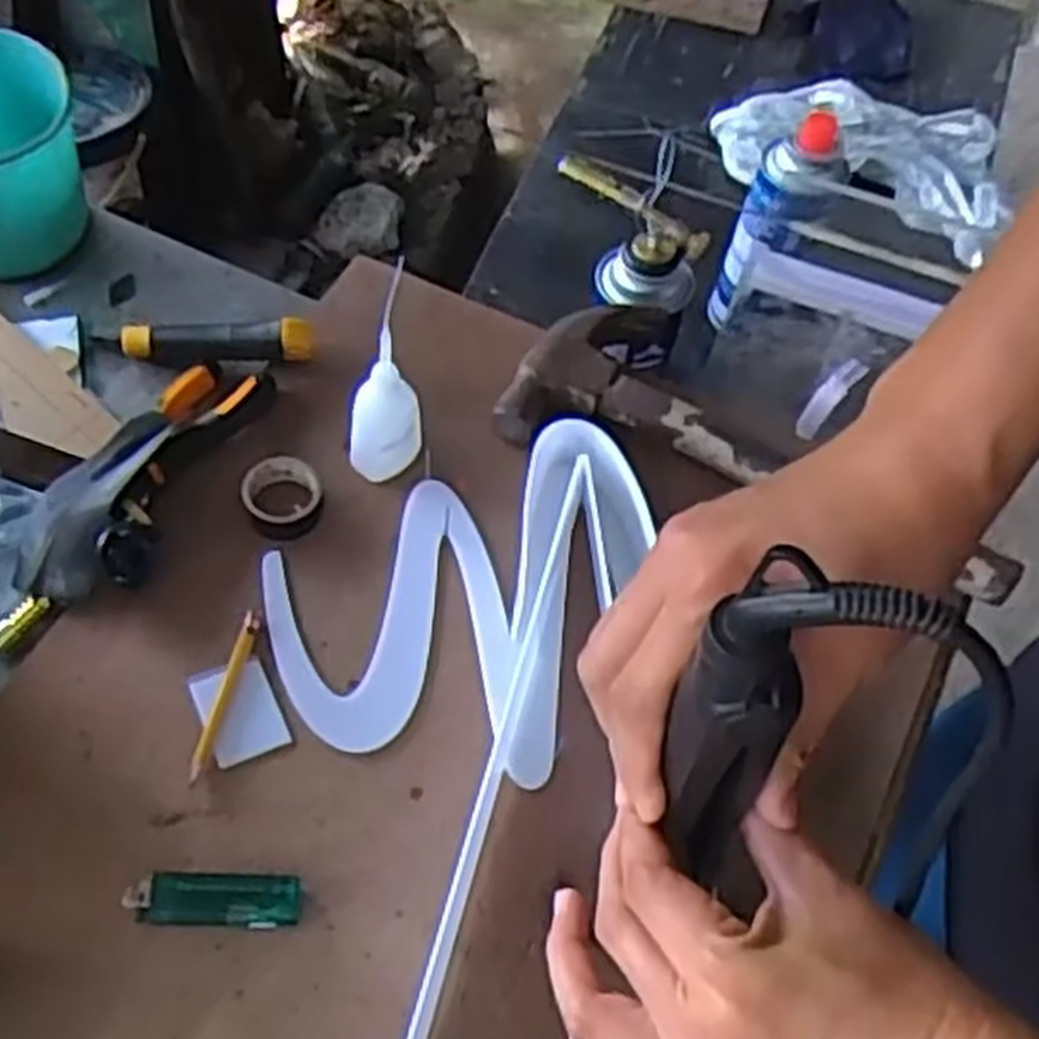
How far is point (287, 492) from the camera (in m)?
0.626
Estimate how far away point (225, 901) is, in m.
0.523
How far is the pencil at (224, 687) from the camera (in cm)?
57.7
